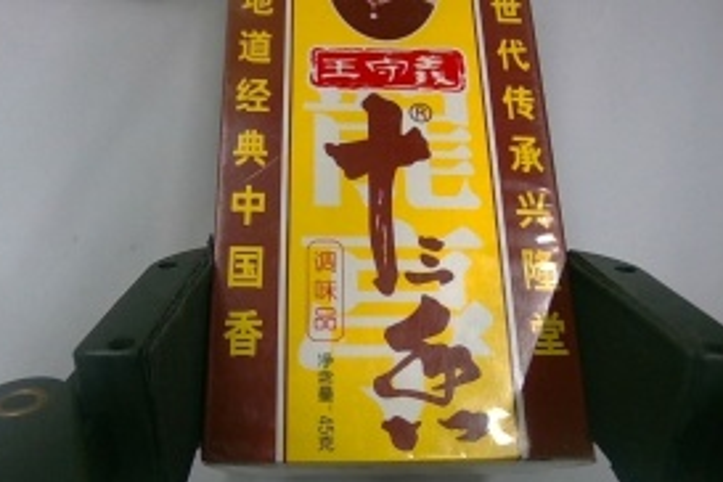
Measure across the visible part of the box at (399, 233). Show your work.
True size ~ 5.3 cm
Edge pixels: (218, 233), (560, 233)
Size in pixels = 560 - 218 = 342 px
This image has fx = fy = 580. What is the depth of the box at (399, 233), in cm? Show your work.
Distance = focal length * true size / size in pixels = 580 * 5.3 / 342 = 9.0 cm
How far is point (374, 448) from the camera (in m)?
0.08
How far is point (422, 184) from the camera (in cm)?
9.1
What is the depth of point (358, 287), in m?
0.09
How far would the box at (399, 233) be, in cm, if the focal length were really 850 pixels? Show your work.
Distance = focal length * true size / size in pixels = 850 * 5.3 / 342 = 13.2 cm
